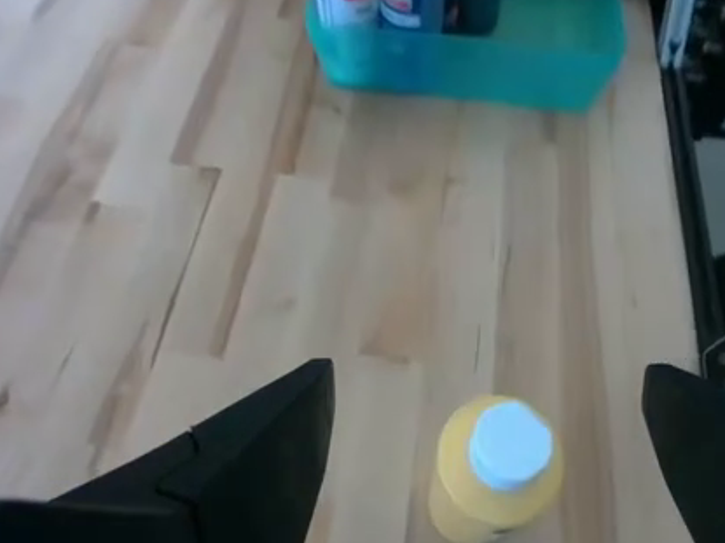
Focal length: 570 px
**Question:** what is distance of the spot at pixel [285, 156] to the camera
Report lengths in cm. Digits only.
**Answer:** 46.6

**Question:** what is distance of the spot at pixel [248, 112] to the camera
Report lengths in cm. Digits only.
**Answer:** 49.2

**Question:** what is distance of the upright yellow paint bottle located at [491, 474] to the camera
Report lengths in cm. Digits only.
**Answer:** 18.7

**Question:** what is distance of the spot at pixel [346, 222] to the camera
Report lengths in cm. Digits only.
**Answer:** 43.1

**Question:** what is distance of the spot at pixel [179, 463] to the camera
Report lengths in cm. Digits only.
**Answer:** 6.9

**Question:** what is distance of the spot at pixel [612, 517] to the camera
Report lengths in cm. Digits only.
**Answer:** 31.3

